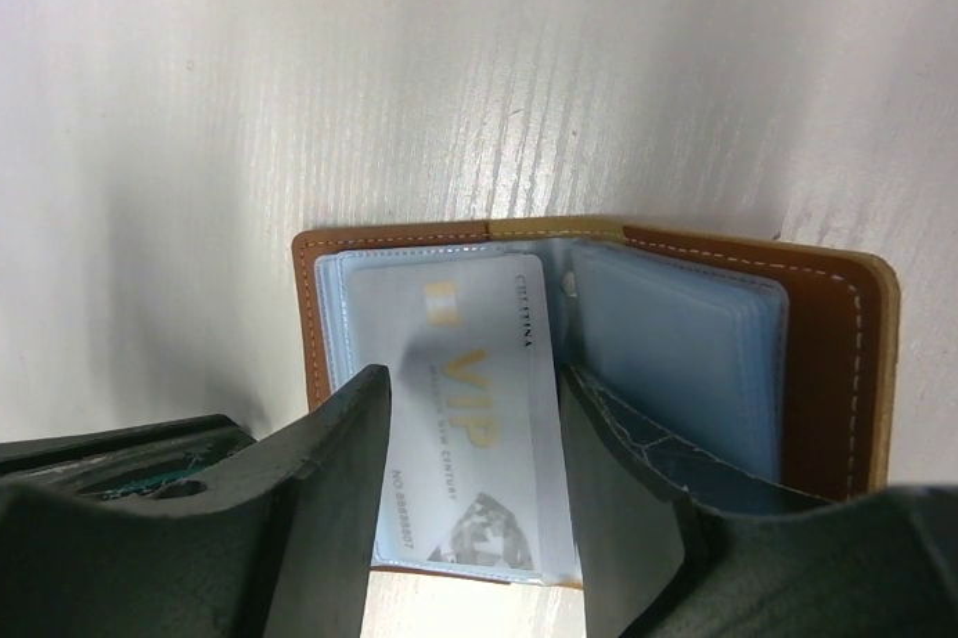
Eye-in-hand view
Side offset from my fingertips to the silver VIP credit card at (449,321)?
Left by 0.006 m.
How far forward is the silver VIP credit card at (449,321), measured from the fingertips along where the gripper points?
0.010 m.
